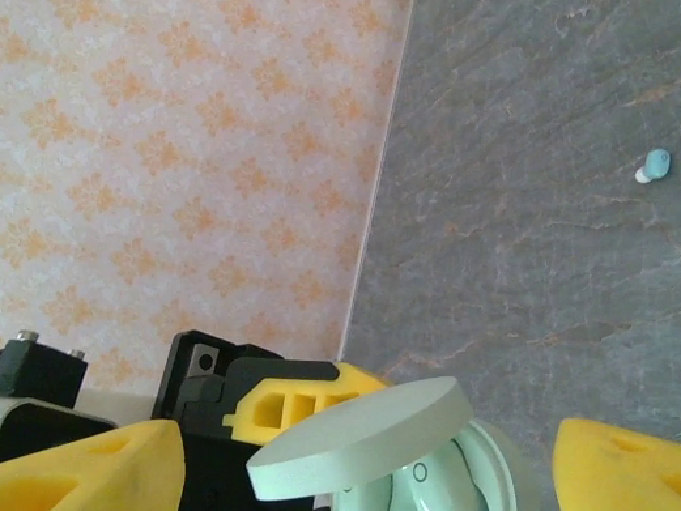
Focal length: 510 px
<question>What's the z-distance of the spot at (x=442, y=277) from the camera?</question>
<answer>56.6 cm</answer>
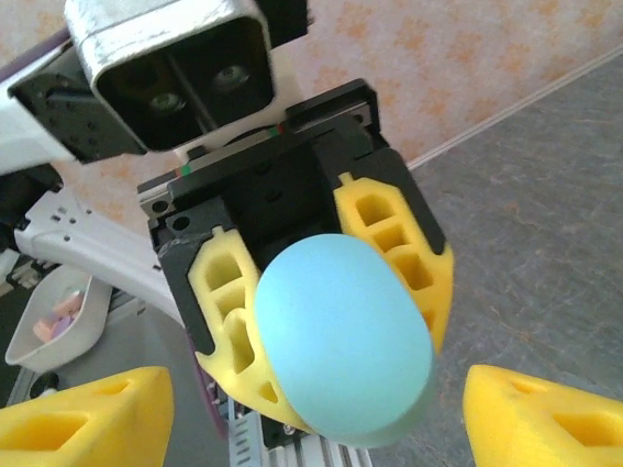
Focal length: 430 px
<question>What's the z-distance of the spot at (x=10, y=70) from the camera?</question>
<answer>28.0 cm</answer>
